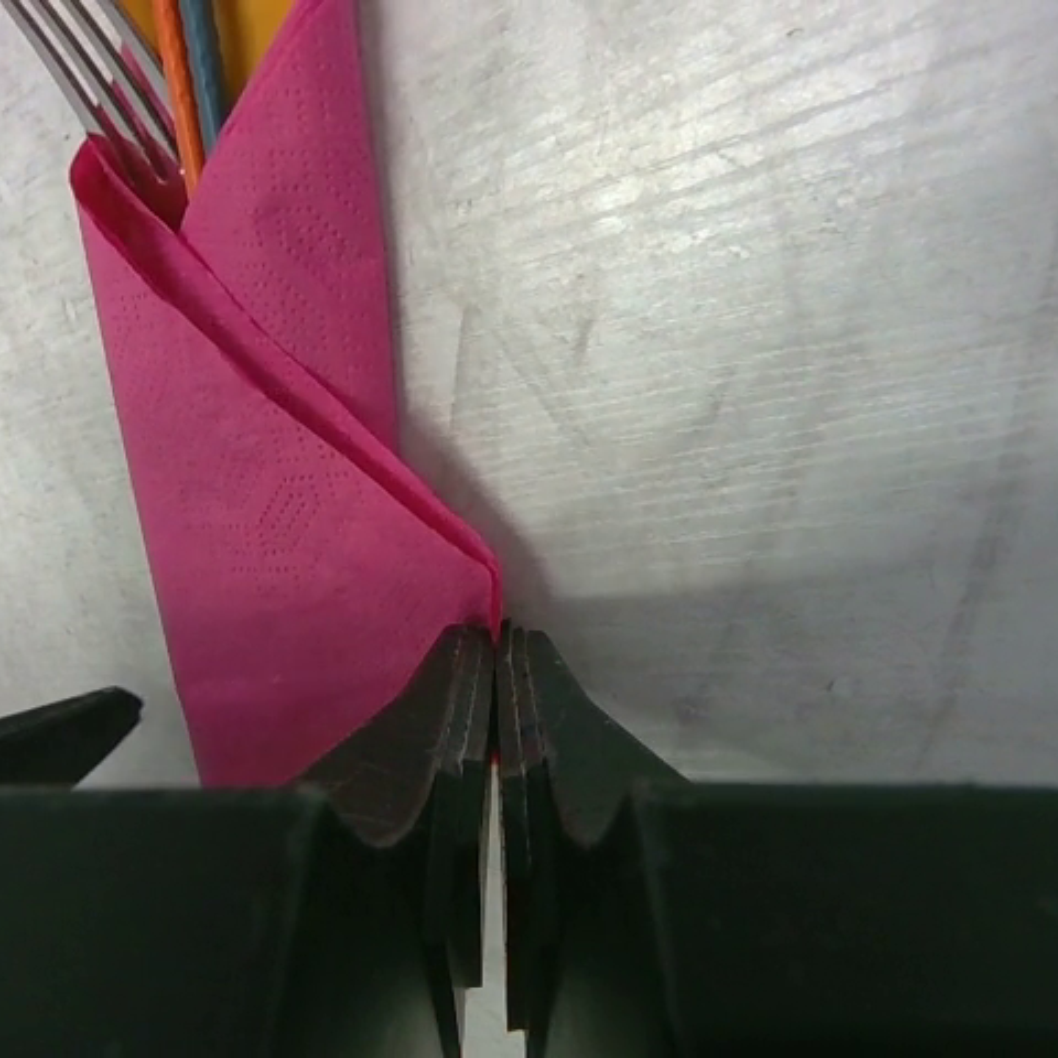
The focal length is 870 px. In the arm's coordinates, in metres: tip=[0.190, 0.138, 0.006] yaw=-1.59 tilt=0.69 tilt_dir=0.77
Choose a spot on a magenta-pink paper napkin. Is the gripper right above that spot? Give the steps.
Magenta-pink paper napkin: pixel (309, 567)
Spot straight below the gripper: (505, 614)
Offset right in the picture ≈ -0.032 m
Offset up in the picture ≈ 0.008 m
Picture right, in the arm's axes = (cos(yaw), sin(yaw)) = (cos(-1.59), sin(-1.59)) = (-0.019, -1.000)
Picture up, in the arm's axes = (-sin(yaw), cos(yaw)) = (1.000, -0.019)
Move = offset right × picture right + offset up × picture up = -0.032 × (-0.019, -1.000) + 0.008 × (1.000, -0.019) = (0.009, 0.032) m
Goal = tip + move = (0.190, 0.138) + (0.009, 0.032) = (0.199, 0.170) m
Distance to move = √(0.009² + 0.032²) = 0.033 m
Lined up (within 0.02 m)? 0.033 ≥ 0.02, so no
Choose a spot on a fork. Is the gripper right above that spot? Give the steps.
Fork: pixel (117, 100)
Spot straight below the gripper: (505, 614)
Offset right in the picture ≈ -0.081 m
Offset up in the picture ≈ 0.085 m
Picture right, in the arm's axes = (cos(yaw), sin(yaw)) = (cos(-1.59), sin(-1.59)) = (-0.019, -1.000)
Picture up, in the arm's axes = (-sin(yaw), cos(yaw)) = (1.000, -0.019)
Move = offset right × picture right + offset up × picture up = -0.081 × (-0.019, -1.000) + 0.085 × (1.000, -0.019) = (0.087, 0.079) m
Goal = tip + move = (0.190, 0.138) + (0.087, 0.079) = (0.277, 0.217) m
Distance to move = √(0.087² + 0.079²) = 0.118 m
Lined up (within 0.02 m)? 0.118 ≥ 0.02, so no
